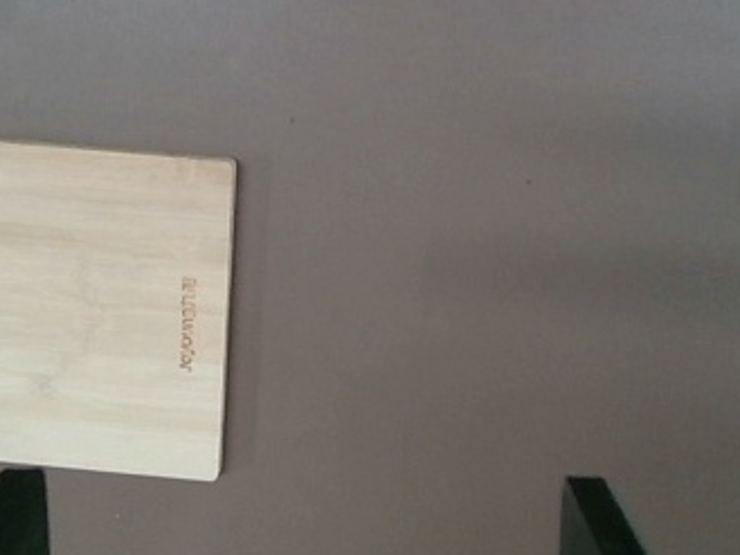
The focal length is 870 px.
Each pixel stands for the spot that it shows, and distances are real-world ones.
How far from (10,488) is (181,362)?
1.613 ft

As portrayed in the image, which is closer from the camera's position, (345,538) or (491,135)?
(491,135)

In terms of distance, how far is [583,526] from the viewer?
0.138 meters

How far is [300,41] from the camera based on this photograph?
571 millimetres

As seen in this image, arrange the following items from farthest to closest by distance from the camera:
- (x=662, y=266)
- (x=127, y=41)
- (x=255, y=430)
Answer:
(x=255, y=430) → (x=662, y=266) → (x=127, y=41)

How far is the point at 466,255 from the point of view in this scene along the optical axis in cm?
61.4

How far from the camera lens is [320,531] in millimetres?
678

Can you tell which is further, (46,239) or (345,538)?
(345,538)

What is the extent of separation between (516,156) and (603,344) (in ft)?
0.500

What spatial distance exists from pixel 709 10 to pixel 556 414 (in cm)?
30.2

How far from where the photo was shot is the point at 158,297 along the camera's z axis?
24.11 inches

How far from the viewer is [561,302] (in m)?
0.623

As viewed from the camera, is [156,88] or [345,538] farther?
[345,538]

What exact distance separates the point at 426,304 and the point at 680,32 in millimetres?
253

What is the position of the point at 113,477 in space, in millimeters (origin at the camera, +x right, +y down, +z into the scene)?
(-192, 149, 666)

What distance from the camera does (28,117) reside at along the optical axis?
1.926 ft

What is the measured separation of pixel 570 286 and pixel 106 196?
0.328 meters

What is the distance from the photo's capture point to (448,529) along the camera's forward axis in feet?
2.220

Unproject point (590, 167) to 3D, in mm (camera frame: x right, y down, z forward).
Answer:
(151, -76, 595)

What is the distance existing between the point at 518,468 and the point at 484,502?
0.121 feet

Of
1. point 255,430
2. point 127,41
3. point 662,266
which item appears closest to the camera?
point 127,41

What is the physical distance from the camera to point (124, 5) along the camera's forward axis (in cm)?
56.4

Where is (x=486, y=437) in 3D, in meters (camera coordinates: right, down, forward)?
(0.086, 0.116, 0.654)
